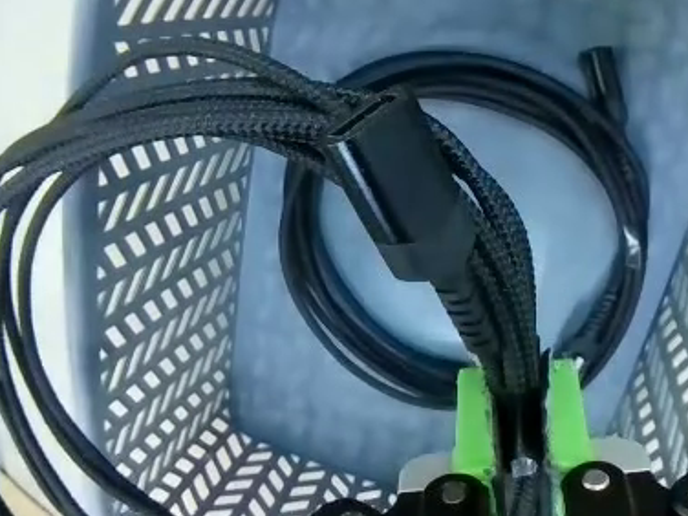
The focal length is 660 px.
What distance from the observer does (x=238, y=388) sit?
1.214ft

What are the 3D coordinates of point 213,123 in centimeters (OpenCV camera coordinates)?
(-2.6, -2.6, 12.8)

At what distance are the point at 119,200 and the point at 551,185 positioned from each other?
176 mm

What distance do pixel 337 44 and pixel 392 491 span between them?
238mm

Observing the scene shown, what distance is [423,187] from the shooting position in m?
0.11

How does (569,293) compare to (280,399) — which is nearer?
(569,293)

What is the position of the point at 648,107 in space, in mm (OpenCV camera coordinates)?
(124, -63, 248)

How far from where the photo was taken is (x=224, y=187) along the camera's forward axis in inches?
11.71

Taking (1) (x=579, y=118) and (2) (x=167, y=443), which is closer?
(1) (x=579, y=118)

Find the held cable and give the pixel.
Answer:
(407, 176)

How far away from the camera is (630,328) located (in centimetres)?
28.4

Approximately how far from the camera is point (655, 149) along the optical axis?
25.3 cm

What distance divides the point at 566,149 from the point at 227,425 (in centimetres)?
24.2

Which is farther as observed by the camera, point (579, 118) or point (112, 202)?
point (579, 118)

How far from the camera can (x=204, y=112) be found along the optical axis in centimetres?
12.8

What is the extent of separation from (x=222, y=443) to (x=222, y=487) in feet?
0.10

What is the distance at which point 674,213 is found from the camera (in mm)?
259

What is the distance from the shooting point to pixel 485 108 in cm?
26.9
